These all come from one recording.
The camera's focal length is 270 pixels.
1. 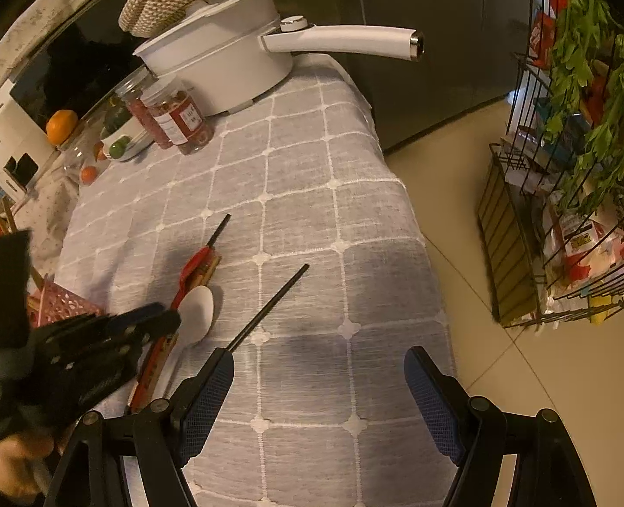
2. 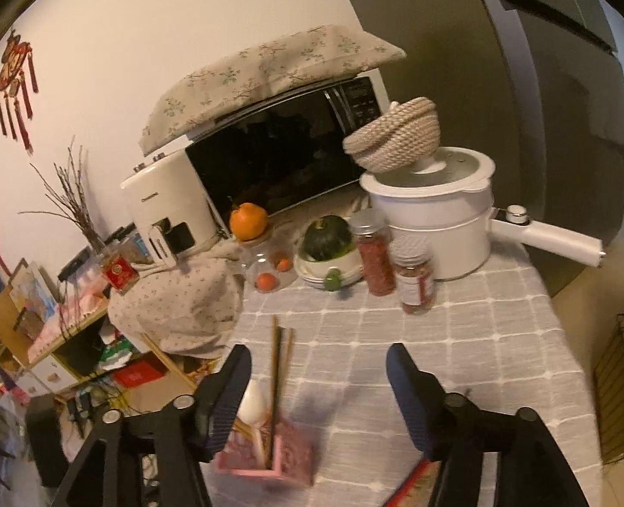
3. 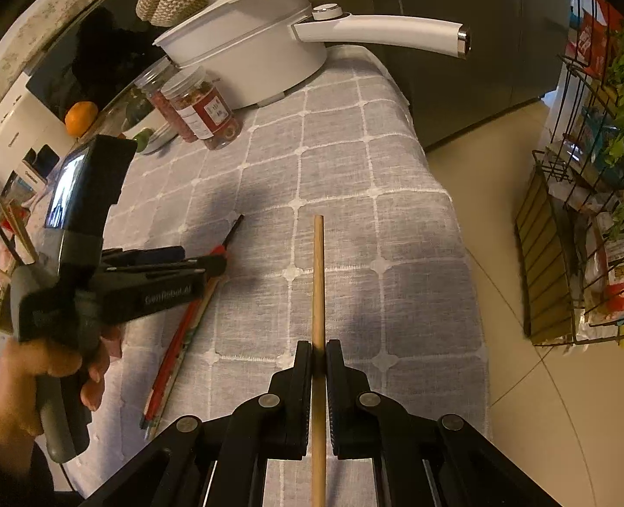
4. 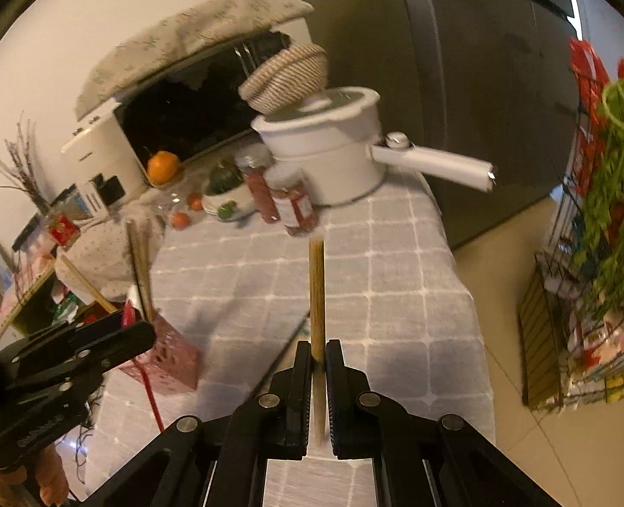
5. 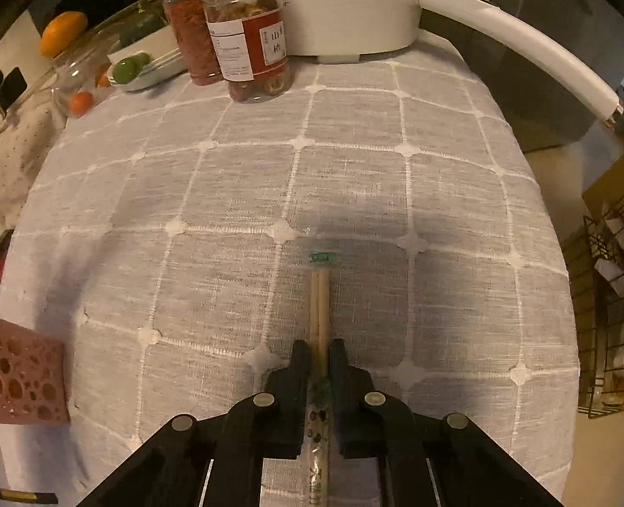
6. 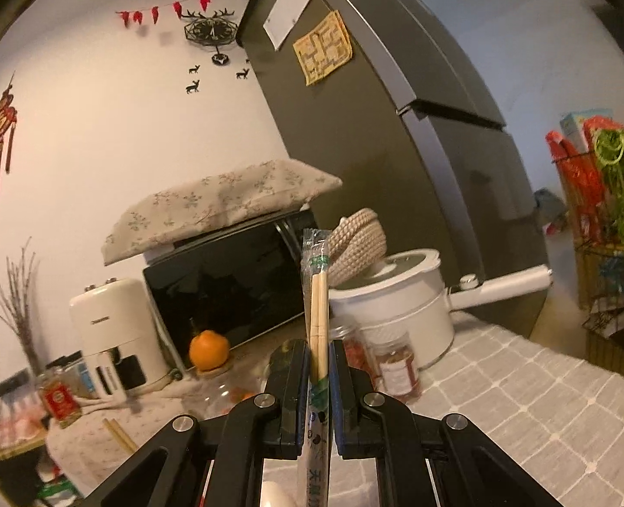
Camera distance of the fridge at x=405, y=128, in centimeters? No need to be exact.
57 cm
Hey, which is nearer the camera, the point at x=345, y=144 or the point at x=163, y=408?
the point at x=163, y=408
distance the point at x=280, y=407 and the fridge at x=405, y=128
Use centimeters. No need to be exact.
66 cm
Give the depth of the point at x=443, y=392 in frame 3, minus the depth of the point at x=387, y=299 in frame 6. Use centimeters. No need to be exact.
-25 cm
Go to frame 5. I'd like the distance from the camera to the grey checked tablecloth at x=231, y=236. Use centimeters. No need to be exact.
15 cm
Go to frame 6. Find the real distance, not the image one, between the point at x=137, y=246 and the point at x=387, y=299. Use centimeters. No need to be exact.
47 cm
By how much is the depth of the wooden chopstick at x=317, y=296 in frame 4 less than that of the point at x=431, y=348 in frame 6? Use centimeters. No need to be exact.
29 cm
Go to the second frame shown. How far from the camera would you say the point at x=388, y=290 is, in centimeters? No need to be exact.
45 cm
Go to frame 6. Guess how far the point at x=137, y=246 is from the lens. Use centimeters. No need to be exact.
45 cm
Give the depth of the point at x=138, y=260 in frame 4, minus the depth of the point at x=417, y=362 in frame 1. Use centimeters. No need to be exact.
14 cm
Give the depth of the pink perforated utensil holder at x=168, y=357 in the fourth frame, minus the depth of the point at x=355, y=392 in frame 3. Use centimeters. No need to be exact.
20 cm
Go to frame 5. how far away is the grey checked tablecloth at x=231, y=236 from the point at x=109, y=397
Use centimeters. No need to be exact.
13 cm
